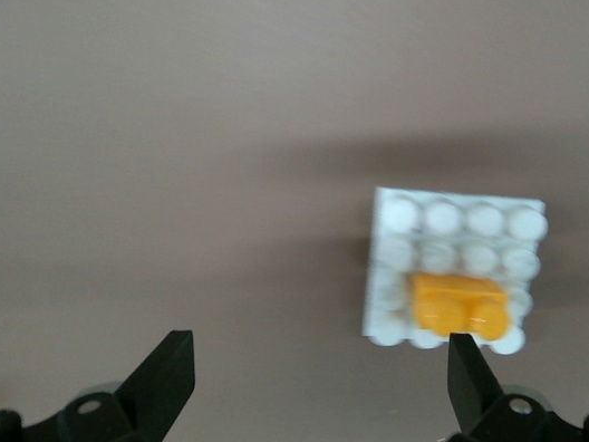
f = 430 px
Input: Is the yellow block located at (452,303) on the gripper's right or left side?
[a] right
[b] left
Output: a
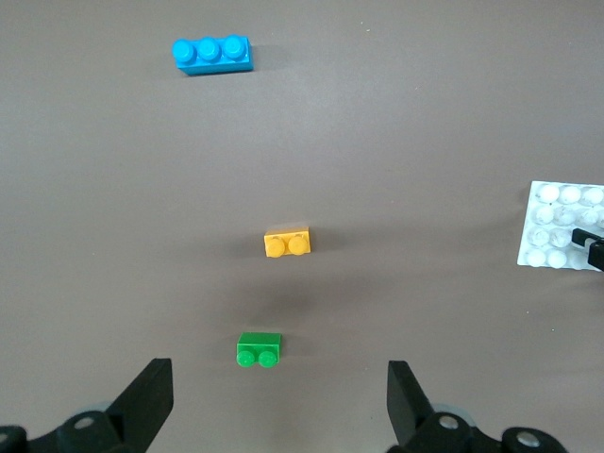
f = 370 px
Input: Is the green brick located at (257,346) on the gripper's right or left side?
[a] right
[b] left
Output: b
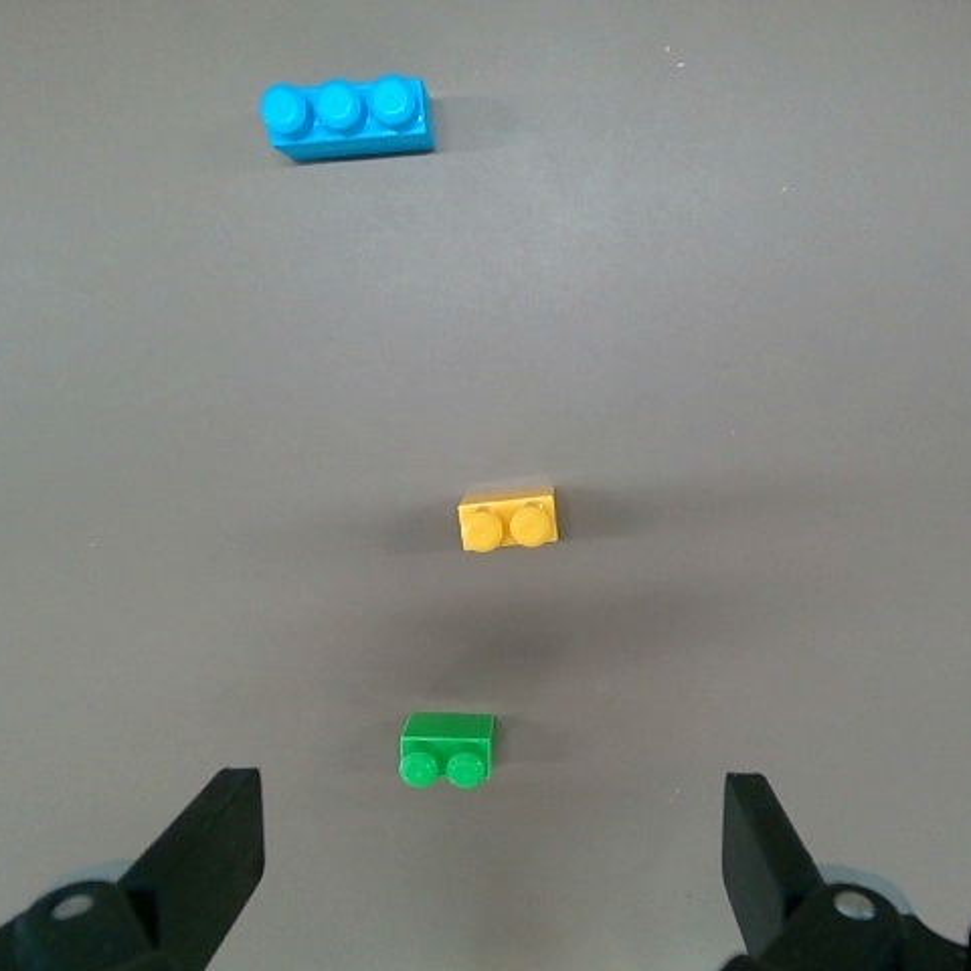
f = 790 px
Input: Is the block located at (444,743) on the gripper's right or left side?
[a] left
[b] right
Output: a
